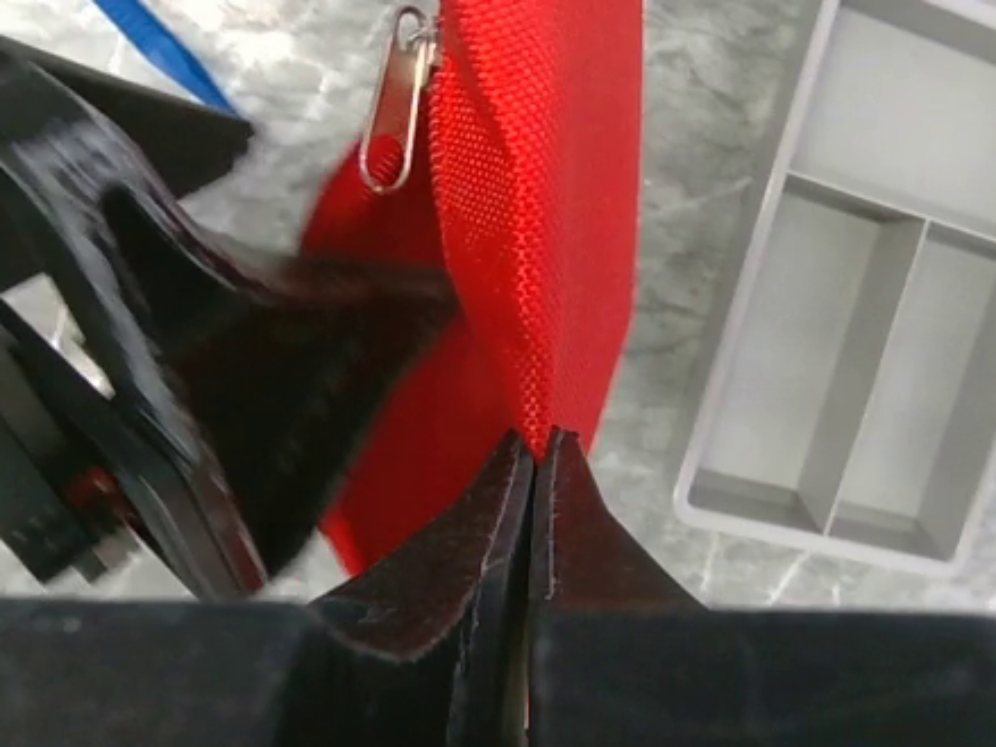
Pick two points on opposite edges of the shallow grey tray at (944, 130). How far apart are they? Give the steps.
Actual size ≈ 23.4 cm
Opposite edges: (797, 546), (986, 6)
Apparent size = √((986 − 797)² + (546 − 6)²) = 572 px
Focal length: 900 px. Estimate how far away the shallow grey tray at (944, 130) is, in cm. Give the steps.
Distance = focal length × actual size / apparent size = 900 × 23.4 / 572 = 36.8 cm
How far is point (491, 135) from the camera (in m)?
0.129
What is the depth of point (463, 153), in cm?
13.3
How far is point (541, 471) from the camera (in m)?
0.122
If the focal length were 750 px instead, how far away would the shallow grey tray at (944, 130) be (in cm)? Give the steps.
Distance = focal length × actual size / apparent size = 750 × 23.4 / 572 = 30.7 cm
